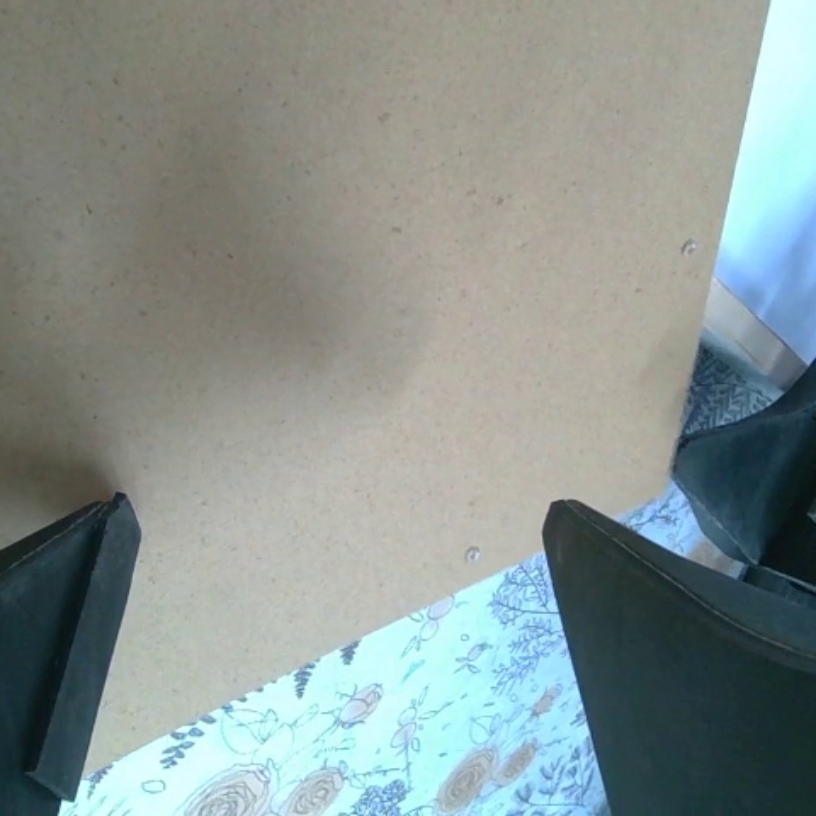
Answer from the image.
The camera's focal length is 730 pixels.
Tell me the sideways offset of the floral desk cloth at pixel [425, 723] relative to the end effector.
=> 34 millimeters right
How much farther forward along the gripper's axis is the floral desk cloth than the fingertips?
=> 11 millimeters
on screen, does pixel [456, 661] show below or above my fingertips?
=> below
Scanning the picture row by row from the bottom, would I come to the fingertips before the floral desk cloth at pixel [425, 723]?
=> no
